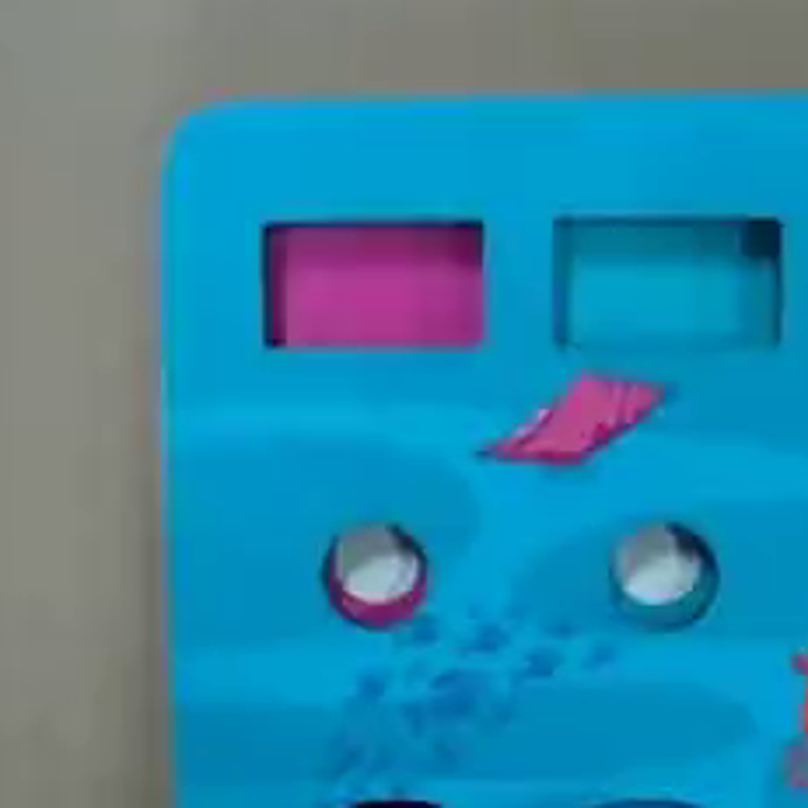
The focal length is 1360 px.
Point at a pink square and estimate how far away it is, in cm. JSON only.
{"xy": [348, 285], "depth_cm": 15.5}
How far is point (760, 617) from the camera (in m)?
0.156
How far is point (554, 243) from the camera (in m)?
0.152
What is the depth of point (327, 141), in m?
0.152
